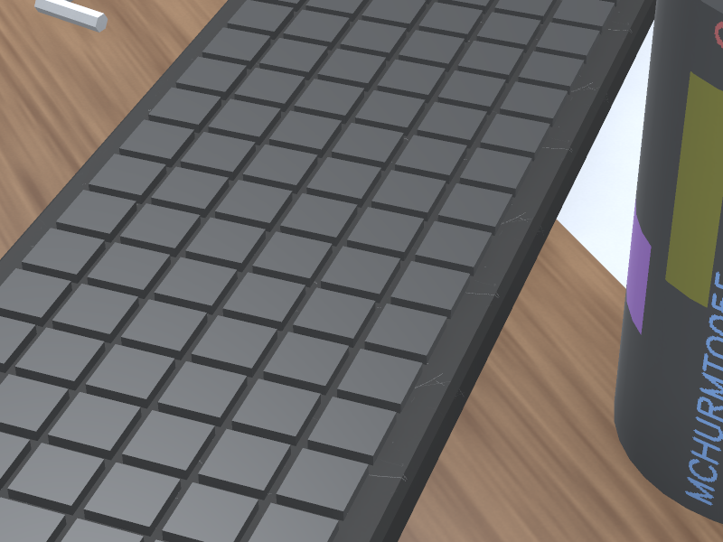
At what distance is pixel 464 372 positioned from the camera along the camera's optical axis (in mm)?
450

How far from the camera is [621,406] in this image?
435 millimetres

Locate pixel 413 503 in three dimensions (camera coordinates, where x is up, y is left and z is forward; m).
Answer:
(-0.054, -0.012, 0.426)

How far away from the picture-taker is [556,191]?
1.679 feet

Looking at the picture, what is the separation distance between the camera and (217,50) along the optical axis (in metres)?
0.565

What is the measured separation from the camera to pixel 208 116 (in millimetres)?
537

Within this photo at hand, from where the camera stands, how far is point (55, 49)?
59.9 centimetres

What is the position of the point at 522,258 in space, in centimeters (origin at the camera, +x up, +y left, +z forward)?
(0.3, -4.3, 48.7)

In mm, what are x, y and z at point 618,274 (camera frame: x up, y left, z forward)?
(-1, -70, 504)

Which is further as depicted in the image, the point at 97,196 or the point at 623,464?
the point at 97,196

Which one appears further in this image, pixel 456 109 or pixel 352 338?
pixel 456 109

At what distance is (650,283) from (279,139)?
155 mm

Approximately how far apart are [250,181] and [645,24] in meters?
0.158

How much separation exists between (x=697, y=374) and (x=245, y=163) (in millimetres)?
169

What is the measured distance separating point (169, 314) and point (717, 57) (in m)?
0.165

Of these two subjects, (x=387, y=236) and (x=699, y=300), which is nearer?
(x=699, y=300)

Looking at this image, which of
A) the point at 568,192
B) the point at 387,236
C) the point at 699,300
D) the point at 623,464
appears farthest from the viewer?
the point at 568,192

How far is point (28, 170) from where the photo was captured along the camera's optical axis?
54.3cm

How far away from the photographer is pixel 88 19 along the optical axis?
1.988 ft

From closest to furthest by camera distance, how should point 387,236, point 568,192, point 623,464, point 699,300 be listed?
point 699,300
point 623,464
point 387,236
point 568,192

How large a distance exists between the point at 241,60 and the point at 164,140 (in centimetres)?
4.9

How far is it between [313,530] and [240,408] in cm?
4.4

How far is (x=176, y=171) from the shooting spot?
51.2 centimetres
